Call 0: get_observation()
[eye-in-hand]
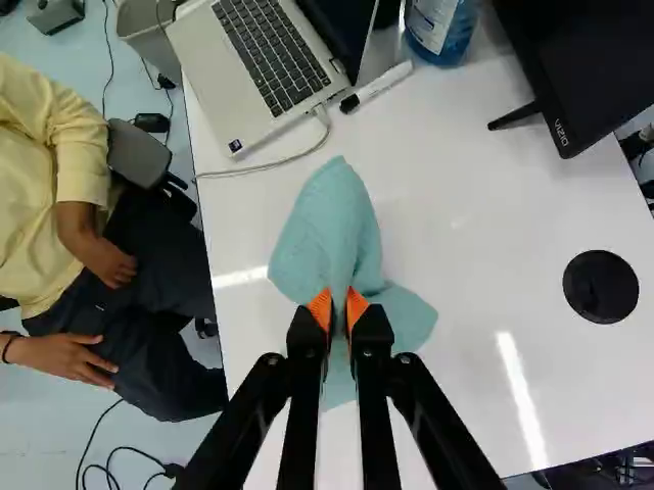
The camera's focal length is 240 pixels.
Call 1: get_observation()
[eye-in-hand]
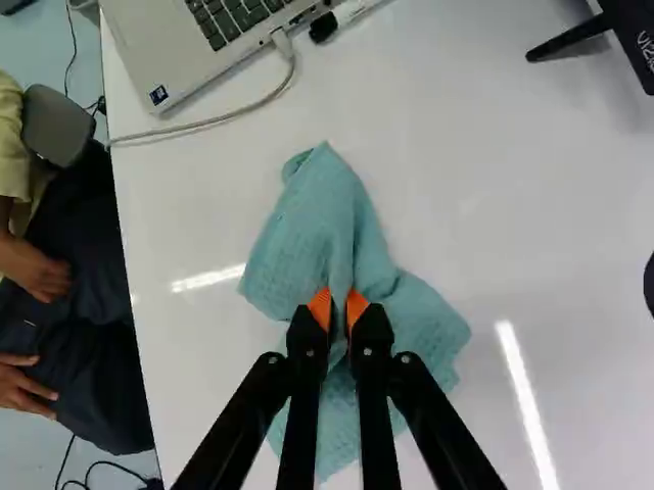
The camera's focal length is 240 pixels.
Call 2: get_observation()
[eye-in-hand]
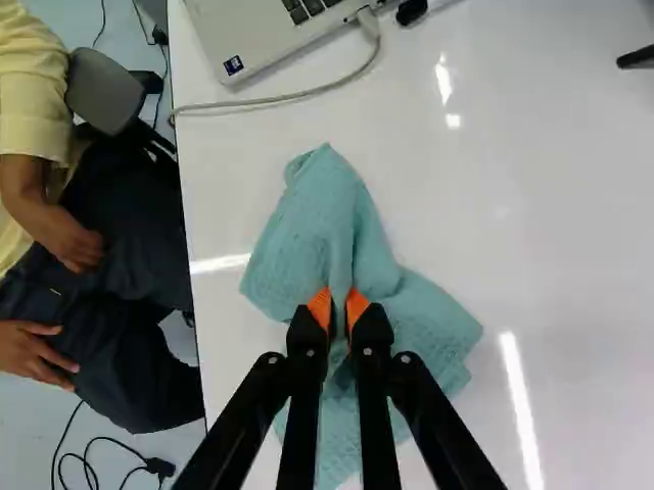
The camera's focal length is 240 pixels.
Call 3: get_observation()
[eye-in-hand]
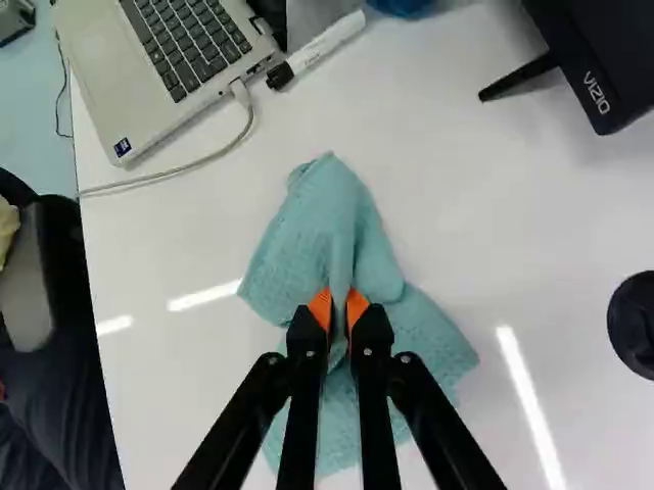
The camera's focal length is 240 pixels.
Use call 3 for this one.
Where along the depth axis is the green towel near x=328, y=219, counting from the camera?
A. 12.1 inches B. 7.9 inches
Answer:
B.
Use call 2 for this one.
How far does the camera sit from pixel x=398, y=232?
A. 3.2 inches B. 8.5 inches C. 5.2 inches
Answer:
B.
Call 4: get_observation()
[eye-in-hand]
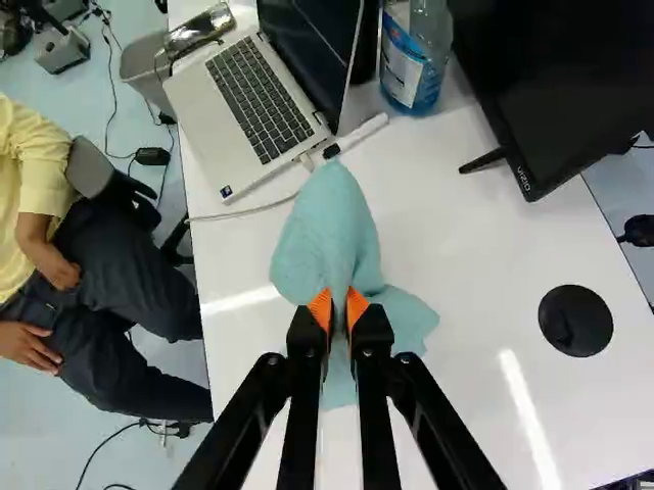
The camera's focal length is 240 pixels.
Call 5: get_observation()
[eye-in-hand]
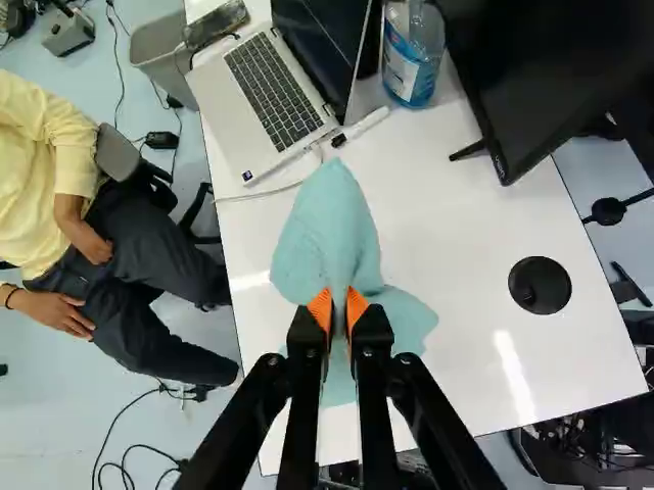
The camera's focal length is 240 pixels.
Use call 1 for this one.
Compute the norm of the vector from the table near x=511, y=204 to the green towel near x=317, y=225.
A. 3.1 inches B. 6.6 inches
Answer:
B.
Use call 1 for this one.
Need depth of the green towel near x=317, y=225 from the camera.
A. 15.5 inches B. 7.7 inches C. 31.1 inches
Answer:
B.
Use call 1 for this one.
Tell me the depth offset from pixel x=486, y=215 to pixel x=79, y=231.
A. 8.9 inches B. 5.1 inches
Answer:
A.
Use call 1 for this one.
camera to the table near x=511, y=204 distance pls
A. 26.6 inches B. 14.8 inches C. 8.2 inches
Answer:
C.
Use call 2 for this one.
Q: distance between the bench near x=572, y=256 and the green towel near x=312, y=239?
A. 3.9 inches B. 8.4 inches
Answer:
B.
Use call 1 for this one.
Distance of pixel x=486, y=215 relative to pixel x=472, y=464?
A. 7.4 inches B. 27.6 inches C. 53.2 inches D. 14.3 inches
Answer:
A.
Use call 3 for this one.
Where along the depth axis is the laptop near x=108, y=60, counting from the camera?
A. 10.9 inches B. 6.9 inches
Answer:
A.
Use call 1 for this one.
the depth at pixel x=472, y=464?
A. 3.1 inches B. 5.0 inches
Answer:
A.
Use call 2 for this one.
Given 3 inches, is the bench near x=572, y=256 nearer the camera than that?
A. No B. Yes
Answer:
A.
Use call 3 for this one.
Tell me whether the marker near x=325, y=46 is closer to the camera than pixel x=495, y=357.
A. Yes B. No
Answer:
B.
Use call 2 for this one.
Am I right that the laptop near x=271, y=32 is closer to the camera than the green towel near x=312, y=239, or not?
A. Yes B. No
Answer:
B.
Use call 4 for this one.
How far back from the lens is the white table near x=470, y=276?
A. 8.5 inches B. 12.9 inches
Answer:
B.
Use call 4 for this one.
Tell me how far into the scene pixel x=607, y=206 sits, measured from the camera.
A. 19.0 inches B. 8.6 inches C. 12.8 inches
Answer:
C.
